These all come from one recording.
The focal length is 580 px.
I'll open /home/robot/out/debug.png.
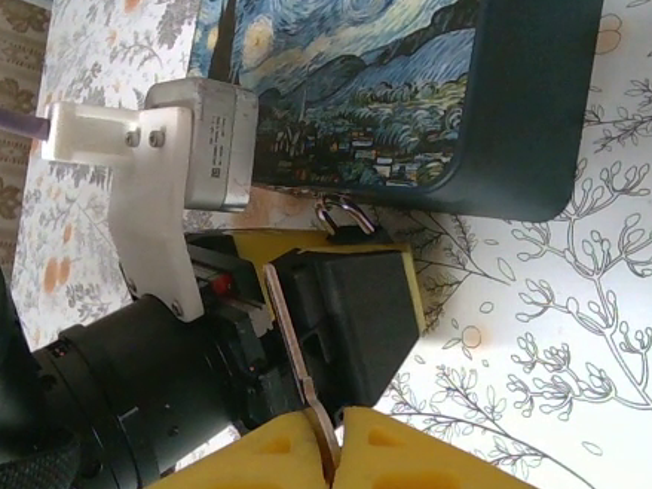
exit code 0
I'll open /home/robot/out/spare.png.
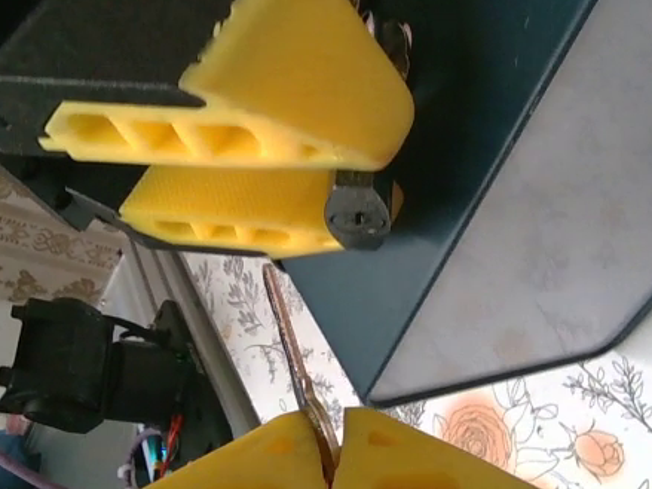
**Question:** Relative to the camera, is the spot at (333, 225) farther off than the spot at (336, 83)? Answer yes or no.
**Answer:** yes

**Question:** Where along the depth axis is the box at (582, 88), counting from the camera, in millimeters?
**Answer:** about 113 millimetres

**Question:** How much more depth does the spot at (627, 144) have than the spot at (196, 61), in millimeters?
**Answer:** about 44 millimetres

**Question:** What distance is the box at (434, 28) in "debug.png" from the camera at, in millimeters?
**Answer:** about 173 millimetres

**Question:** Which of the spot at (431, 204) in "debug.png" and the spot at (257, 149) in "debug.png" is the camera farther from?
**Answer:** the spot at (257, 149) in "debug.png"

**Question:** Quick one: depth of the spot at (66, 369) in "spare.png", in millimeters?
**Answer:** about 413 millimetres

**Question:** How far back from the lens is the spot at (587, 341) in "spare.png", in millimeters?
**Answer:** about 208 millimetres

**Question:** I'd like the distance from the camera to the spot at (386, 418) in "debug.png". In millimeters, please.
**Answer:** about 88 millimetres

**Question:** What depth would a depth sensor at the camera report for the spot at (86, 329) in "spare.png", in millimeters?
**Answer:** about 435 millimetres

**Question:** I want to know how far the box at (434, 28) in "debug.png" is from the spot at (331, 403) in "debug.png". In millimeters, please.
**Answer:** about 131 millimetres

